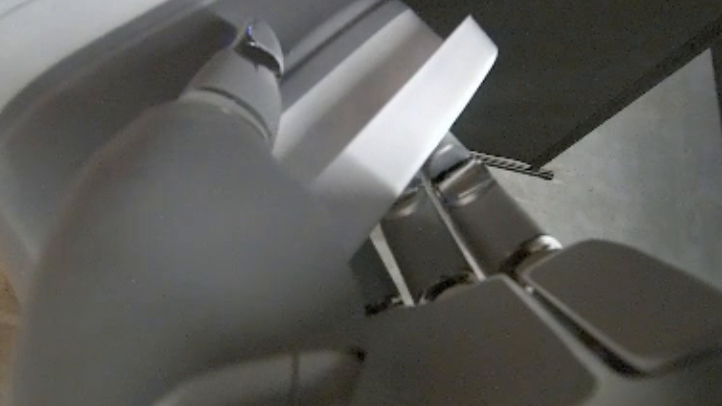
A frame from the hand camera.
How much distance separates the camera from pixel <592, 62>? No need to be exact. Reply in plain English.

The photo places pixel <592, 62> at a depth of 708 millimetres.

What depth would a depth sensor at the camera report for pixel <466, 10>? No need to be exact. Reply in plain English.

The distance from the camera to pixel <466, 10> is 652 millimetres.

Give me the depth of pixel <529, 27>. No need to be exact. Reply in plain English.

Pixel <529, 27> lies at roughly 665 millimetres from the camera.

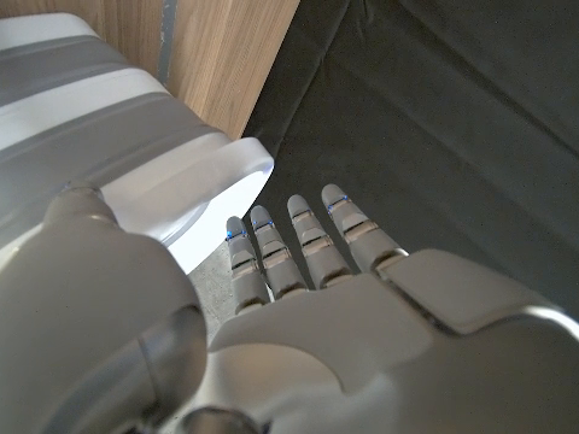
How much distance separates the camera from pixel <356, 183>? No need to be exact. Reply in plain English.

The photo places pixel <356, 183> at a depth of 568 millimetres.

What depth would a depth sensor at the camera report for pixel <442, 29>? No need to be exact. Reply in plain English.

The distance from the camera to pixel <442, 29> is 388 millimetres.

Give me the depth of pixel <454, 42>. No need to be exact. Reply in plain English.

Pixel <454, 42> lies at roughly 387 millimetres from the camera.

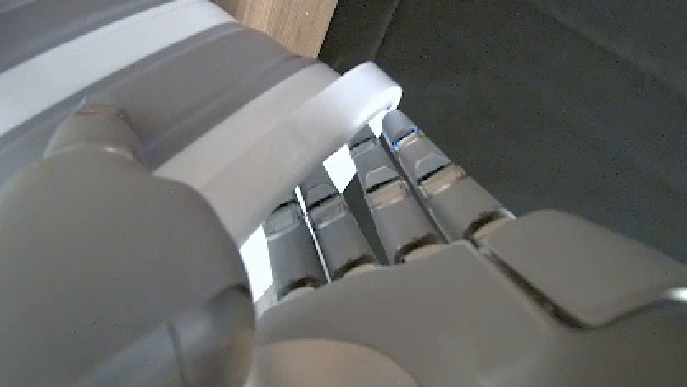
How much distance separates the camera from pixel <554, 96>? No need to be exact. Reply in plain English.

The photo places pixel <554, 96> at a depth of 471 millimetres.

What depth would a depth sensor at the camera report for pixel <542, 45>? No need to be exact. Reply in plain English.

The distance from the camera to pixel <542, 45> is 443 millimetres.

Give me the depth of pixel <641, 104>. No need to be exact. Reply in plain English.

Pixel <641, 104> lies at roughly 429 millimetres from the camera.

